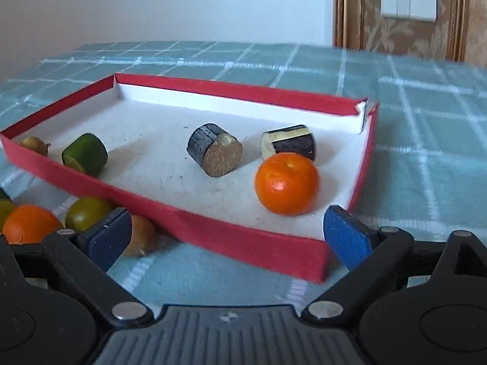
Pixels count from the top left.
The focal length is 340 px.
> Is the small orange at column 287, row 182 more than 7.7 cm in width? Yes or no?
No
